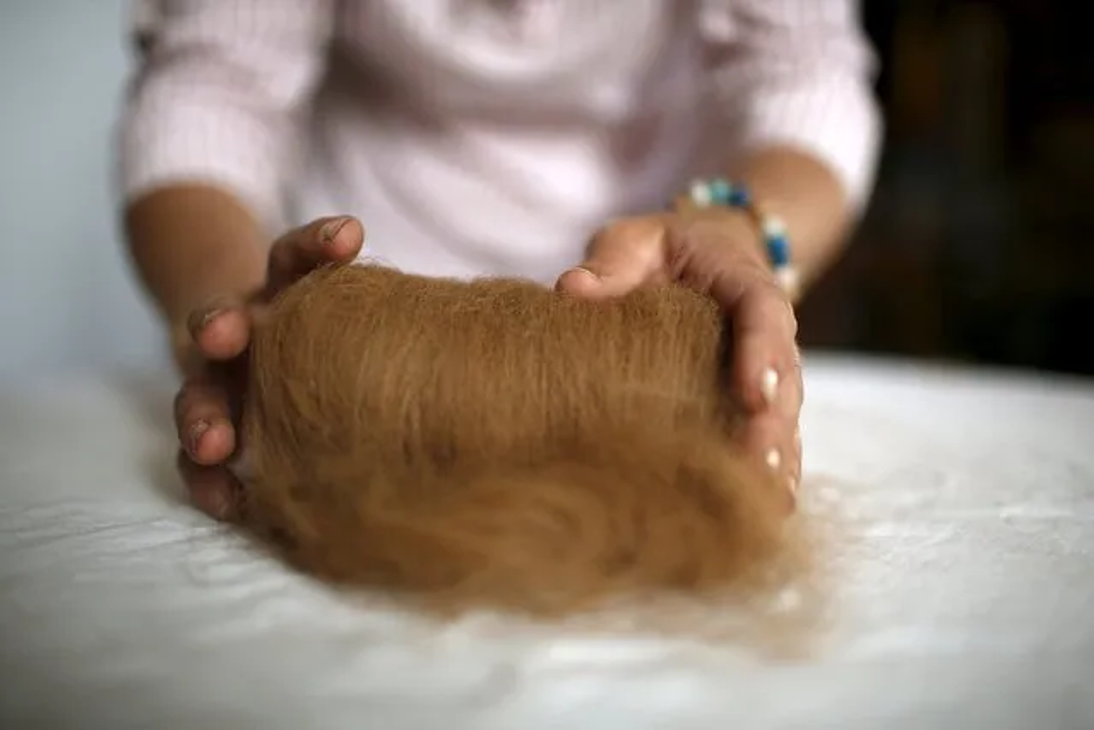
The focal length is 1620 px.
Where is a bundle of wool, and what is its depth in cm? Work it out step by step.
Location: (500, 444)
Edge pixels: (249, 403), (783, 490)
Span in the image = sqrt((783 - 249)**2 + (490 - 403)**2) = 541 px
Physical span ~ 18.0 cm
Distance = focal length * physical span / span in the image = 1620 * 18.0 / 541 = 53.9 cm
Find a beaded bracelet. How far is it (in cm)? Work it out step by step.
Location: (757, 216)
Edge pixels: (707, 180), (796, 290)
Span in the image = sqrt((796 - 707)**2 + (290 - 180)**2) = 141 px
Physical span ~ 6.3 cm
Distance = focal length * physical span / span in the image = 1620 * 6.3 / 141 = 72.4 cm
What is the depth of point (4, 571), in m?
0.530
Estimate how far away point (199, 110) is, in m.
0.822
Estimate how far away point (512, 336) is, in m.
0.545
